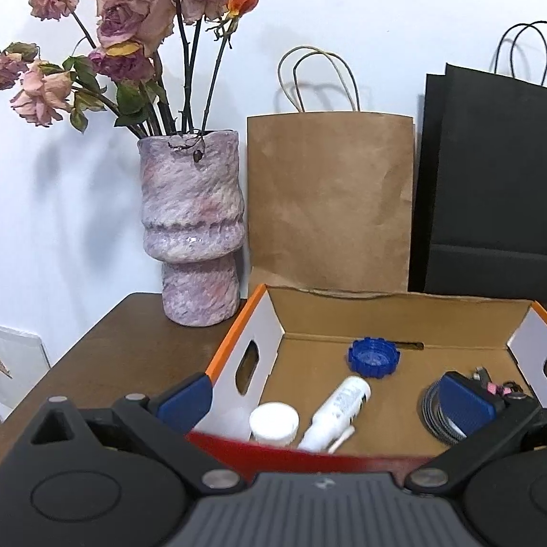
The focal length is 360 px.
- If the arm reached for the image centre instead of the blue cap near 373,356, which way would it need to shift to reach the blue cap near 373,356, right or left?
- right
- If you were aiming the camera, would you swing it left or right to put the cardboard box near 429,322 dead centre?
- right
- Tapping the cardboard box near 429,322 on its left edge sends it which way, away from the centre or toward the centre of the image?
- away from the centre
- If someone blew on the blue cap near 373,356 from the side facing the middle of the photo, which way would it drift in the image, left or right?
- right
